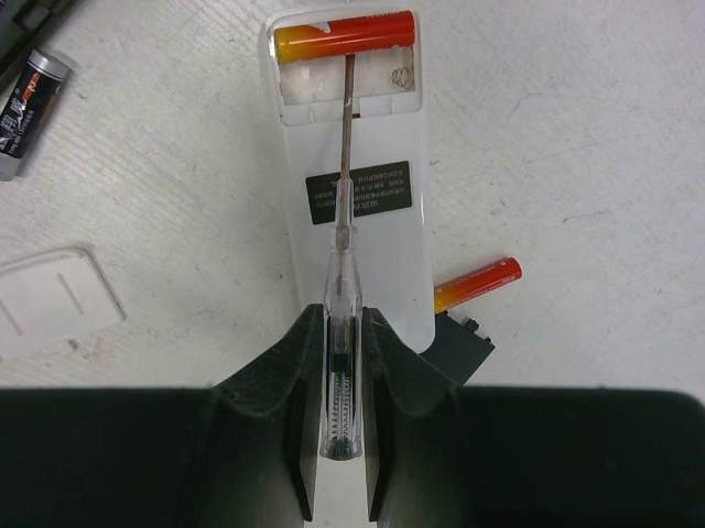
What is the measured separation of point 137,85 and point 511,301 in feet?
0.580

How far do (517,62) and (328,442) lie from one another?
15.2 centimetres

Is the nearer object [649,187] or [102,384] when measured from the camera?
[102,384]

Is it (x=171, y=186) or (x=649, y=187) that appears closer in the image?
(x=171, y=186)

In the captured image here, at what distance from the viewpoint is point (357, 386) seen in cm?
12.6

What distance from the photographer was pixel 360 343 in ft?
0.432

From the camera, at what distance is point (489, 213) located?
18.5 cm

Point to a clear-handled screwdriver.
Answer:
[342,264]

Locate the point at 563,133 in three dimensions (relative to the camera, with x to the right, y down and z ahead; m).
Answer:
(0.089, -0.054, 0.180)

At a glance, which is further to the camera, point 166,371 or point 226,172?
point 166,371

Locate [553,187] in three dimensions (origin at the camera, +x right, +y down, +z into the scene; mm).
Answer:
(88, -33, 188)

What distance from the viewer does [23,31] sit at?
12.4 cm

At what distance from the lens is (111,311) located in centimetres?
16.5

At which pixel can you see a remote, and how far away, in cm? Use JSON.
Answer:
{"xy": [386, 264], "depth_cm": 16.3}

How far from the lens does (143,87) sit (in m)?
0.143

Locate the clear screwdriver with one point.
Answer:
(339, 330)

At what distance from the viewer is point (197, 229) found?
16.2 cm

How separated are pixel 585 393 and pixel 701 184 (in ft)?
0.756

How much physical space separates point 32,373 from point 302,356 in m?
0.136

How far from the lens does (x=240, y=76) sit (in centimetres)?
14.8
